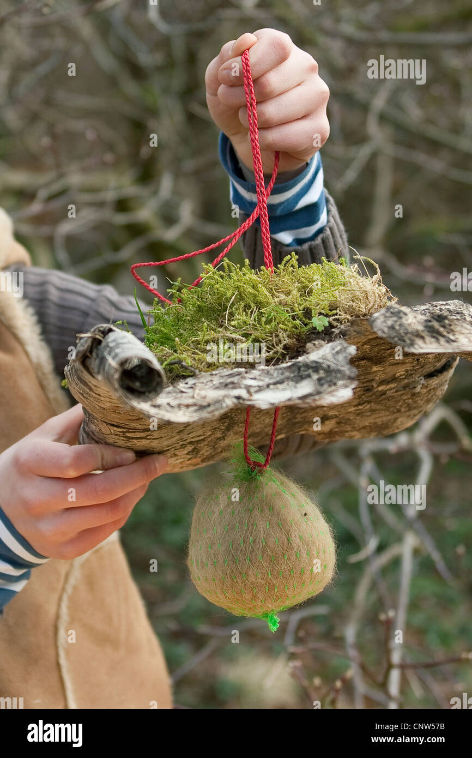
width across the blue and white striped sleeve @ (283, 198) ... 80 mm
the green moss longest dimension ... 131 mm
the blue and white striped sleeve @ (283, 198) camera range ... 581 mm
